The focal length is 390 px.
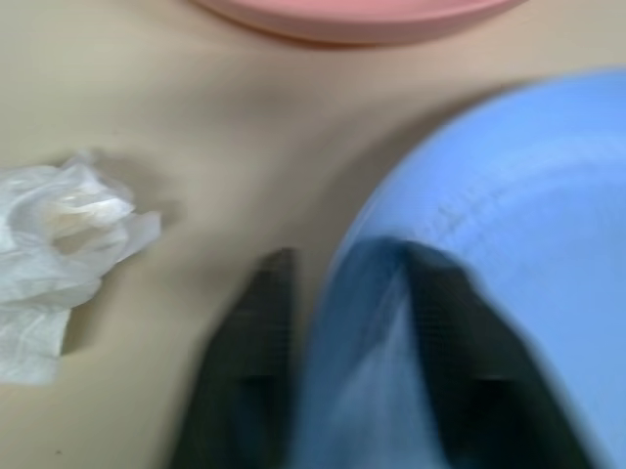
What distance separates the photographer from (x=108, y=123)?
0.386 feet

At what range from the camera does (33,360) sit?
89 mm

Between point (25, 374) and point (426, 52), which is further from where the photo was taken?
point (426, 52)

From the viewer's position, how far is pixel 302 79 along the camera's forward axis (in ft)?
0.396

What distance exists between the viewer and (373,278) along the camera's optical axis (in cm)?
9.8

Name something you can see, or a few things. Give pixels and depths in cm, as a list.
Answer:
- light blue plate (509, 194): 11.1 cm

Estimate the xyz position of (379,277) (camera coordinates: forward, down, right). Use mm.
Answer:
(98, 11, 18)

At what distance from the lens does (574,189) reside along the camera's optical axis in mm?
114

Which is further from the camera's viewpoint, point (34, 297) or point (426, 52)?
point (426, 52)

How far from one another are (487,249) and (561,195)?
1.19 inches

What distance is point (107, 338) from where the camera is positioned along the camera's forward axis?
0.325ft

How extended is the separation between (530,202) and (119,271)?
11.9 centimetres

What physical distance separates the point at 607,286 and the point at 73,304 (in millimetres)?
143

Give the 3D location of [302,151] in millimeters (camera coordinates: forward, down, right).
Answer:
(115, -24, -1)

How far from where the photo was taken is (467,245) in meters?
0.107

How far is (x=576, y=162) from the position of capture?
0.114 m

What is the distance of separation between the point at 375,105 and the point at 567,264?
7.4 centimetres
